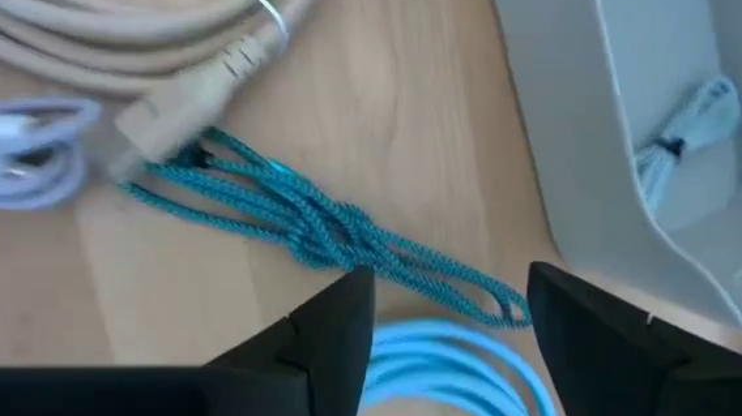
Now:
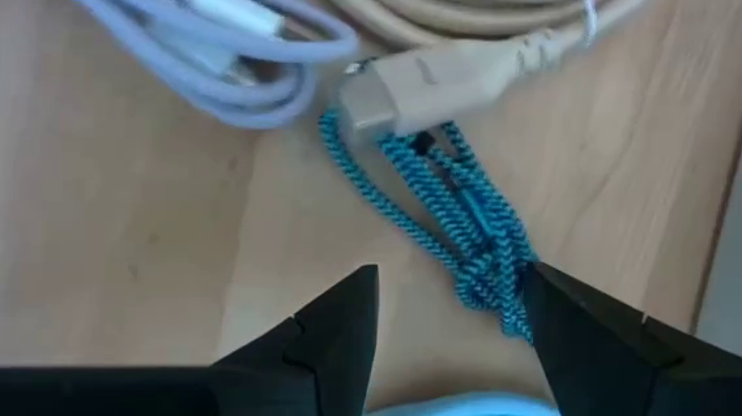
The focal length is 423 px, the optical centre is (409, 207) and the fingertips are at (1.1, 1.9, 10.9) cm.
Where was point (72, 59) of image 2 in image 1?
out of view
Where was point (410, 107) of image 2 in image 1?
[145, 139]
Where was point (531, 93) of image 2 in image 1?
[287, 76]
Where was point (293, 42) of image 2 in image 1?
[39, 130]
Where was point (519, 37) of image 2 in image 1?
[221, 52]
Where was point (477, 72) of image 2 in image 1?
[190, 94]
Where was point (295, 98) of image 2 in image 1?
[73, 167]
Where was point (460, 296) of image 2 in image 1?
[299, 259]
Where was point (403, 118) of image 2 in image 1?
[143, 149]
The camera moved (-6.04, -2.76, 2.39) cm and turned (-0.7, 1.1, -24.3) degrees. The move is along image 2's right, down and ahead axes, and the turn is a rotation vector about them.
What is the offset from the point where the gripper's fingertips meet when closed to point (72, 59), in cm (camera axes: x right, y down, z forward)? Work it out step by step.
Same point in image 1: out of view, so can't triangulate
Depth: about 9.0 cm
Right of the camera = (x - centre x) * depth / focal length = (72 - 409) * 9.0 / 423 = -7.2 cm
Down from the camera = (y - centre y) * depth / focal length = (59 - 207) * 9.0 / 423 = -3.1 cm
From the fingertips = (right, down, depth) - fingertips = (-7.2, -3.1, 9.0) - (1.1, 1.9, 10.9) = (-8.3, -5.0, -1.9) cm
Between the fingers? no
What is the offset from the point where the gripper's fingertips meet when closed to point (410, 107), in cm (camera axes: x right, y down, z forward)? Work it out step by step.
Same point in image 1: (145, 139)
Lens distortion: small
Without the rotation = (145, 139) rotated by (0.7, -1.1, 24.3) degrees = (186, 27)
Shift in x = 186 - 410 = -224 px
Pixels from centre = 186 - 409 = -223 px
Depth = (focal length * move right - pixels from centre * move ahead) / shift = (423 * (-6.04) - (-223) * 2.39) / (-224) = (-2554.92 - (-532.97)) / (-224) = -2021.95 / (-224) = 9.0 cm
Right of the camera = (x - centre x) * depth / focal length = (410 - 409) * 9.0 / 423 = 0.0 cm
Down from the camera = (y - centre y) * depth / focal length = (107 - 207) * 9.0 / 423 = -2.1 cm
From the fingertips = (right, down, depth) - fingertips = (0.0, -2.1, 9.0) - (1.1, 1.9, 10.9) = (-1.1, -4.0, -1.9) cm
Between the fingers? no
